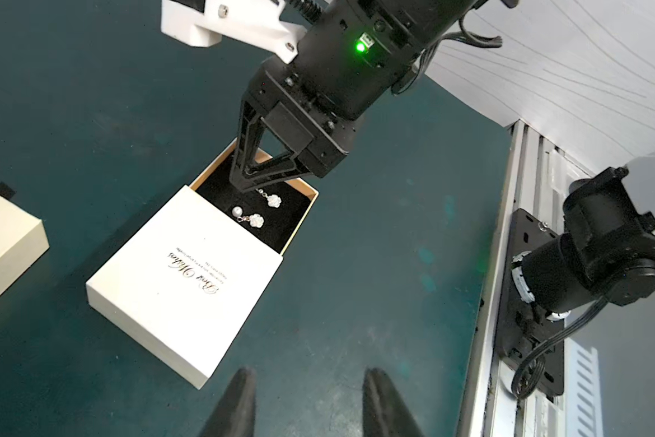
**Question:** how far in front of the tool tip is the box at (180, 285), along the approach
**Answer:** 0.12 m

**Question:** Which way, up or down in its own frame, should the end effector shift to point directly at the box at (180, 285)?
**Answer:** down

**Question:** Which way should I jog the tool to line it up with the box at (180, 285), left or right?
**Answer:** left

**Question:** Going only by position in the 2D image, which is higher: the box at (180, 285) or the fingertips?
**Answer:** the box at (180, 285)

